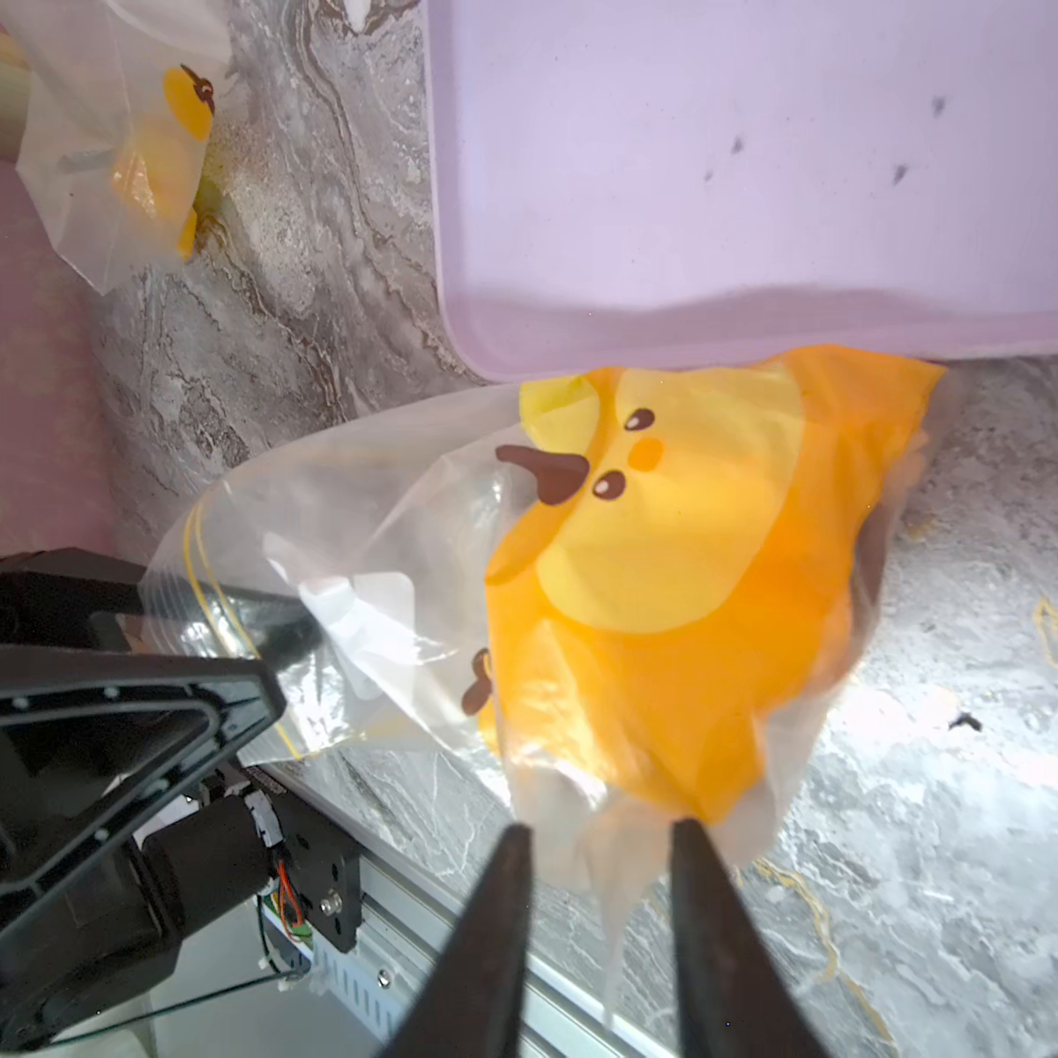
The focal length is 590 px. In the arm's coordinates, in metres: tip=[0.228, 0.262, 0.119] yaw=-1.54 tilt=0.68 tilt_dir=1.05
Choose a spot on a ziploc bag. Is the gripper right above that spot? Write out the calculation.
Ziploc bag: at (127, 60)
Going straight down, the gripper lands at: (800, 657)
Offset right in the picture ≈ -0.292 m
Offset up in the picture ≈ 0.220 m
Picture right, in the arm's axes = (cos(yaw), sin(yaw)) = (cos(-1.54), sin(-1.54)) = (0.031, -1.000)
Picture up, in the arm's axes = (-sin(yaw), cos(yaw)) = (1.000, 0.031)
Move = offset right × picture right + offset up × picture up = -0.292 × (0.031, -1.000) + 0.220 × (1.000, 0.031) = (0.211, 0.299) m
Goal = tip + move = (0.228, 0.262) + (0.211, 0.299) = (0.439, 0.561) m
Length of the move = √(0.211² + 0.299²) = 0.366 m
Lined up (within 0.02 m)? 0.366 ≥ 0.02, so no
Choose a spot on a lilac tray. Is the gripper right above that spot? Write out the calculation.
Lilac tray: at (932, 178)
Going straight down, the gripper lands at: (800, 657)
Offset right in the picture ≈ 0.029 m
Offset up in the picture ≈ 0.123 m
Picture right, in the arm's axes = (cos(yaw), sin(yaw)) = (cos(-1.54), sin(-1.54)) = (0.031, -1.000)
Picture up, in the arm's axes = (-sin(yaw), cos(yaw)) = (1.000, 0.031)
Move = offset right × picture right + offset up × picture up = 0.029 × (0.031, -1.000) + 0.123 × (1.000, 0.031) = (0.124, -0.025) m
Goal = tip + move = (0.228, 0.262) + (0.124, -0.025) = (0.352, 0.237) m
Length of the move = √(0.124² + (-0.025)²) = 0.126 m
Lined up (within 0.02 m)? 0.126 ≥ 0.02, so no
